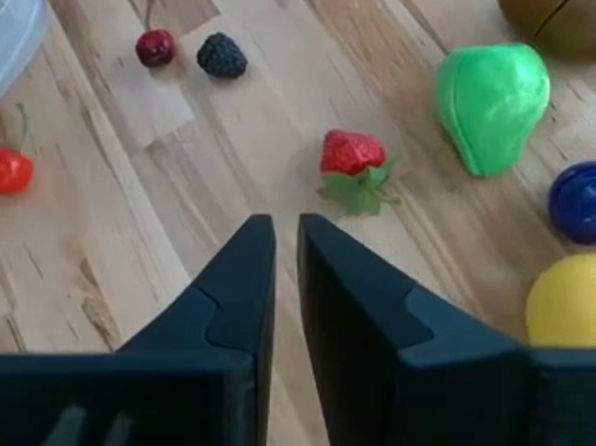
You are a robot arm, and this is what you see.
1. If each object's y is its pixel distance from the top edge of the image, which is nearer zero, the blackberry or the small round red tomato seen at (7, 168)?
The blackberry
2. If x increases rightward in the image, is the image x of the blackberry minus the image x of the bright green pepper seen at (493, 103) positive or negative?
Negative
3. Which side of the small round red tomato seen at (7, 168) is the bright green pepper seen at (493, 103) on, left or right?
Right
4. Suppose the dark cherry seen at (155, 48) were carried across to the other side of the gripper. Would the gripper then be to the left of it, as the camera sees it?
Yes
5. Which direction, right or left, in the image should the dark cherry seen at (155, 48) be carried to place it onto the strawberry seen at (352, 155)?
Right
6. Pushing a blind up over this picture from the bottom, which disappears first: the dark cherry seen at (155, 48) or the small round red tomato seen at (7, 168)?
The small round red tomato
